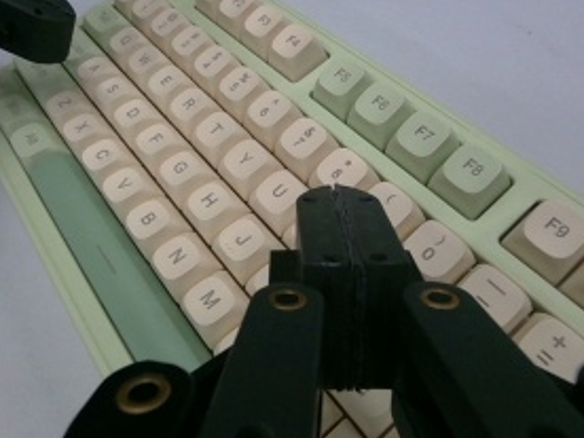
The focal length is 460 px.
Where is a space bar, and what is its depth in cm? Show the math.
Pixel: (155, 331)
Edges: (89, 281), (136, 249)
Size in pixels = √((136 − 89)² + (281 − 249)²) = 57 px
True size ≈ 1.7 cm
Distance = focal length × true size / size in pixels = 460 × 1.7 / 57 = 13.7 cm
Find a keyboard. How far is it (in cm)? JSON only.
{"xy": [210, 108], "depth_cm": 17.9}
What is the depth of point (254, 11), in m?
0.197
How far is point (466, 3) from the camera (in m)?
0.228
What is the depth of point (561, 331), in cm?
11.3
